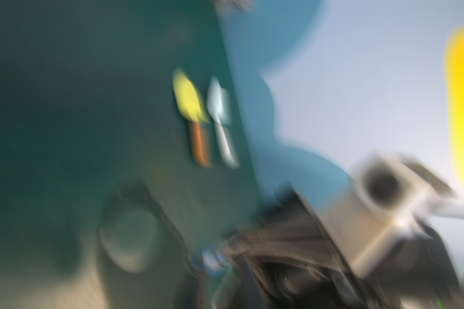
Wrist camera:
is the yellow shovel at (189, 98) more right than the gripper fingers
No.
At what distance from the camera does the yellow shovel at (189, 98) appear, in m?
0.423 m.
